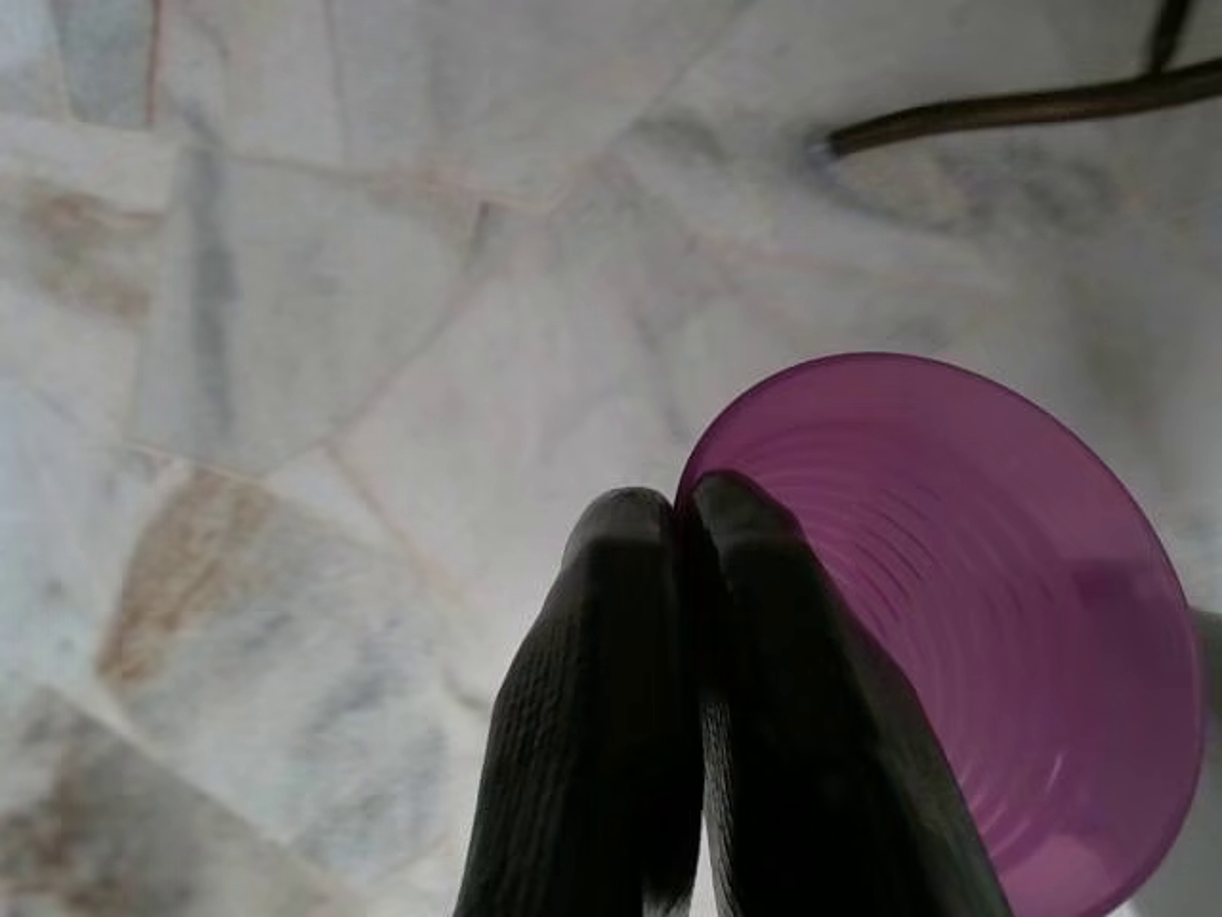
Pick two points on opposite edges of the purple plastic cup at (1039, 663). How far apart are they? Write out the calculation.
Actual span ~ 8.3 cm
Opposite edges: (799, 366), (1177, 833)
Span in the image = sqrt((1177 - 799)**2 + (833 - 366)**2) = 601 px
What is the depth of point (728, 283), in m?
0.71
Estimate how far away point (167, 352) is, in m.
0.85
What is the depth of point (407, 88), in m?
0.81
